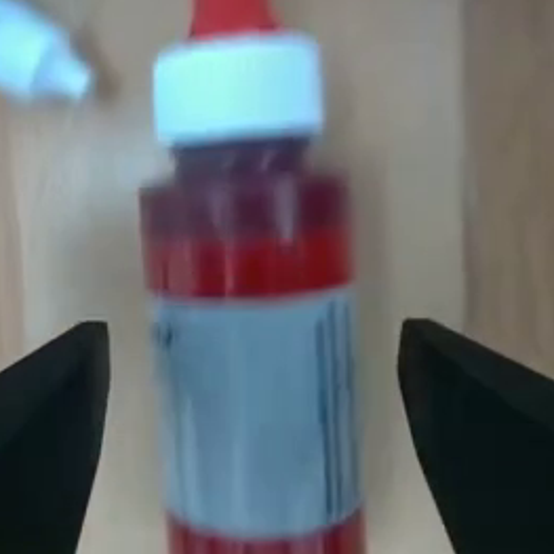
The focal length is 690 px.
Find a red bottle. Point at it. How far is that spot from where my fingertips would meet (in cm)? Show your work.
Where the fingertips would meet: at (259, 355), depth ~ 11.0 cm
Red bottle: at (245, 211), depth ~ 10.0 cm
Ahead = object depth - fingertip depth = 10.0 - 11.0 = -1.0 cm
Right of the fingertips ~ -0.3 cm
Down from the fingertips ~ -2.3 cm
Distance = sqrt(ahead**2 + right**2 + down**2) = sqrt((-1.0)**2 + (-0.3)**2 + (-2.3)**2) = 2.5 cm
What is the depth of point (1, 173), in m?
0.14
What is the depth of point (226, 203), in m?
0.10
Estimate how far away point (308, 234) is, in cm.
10.1
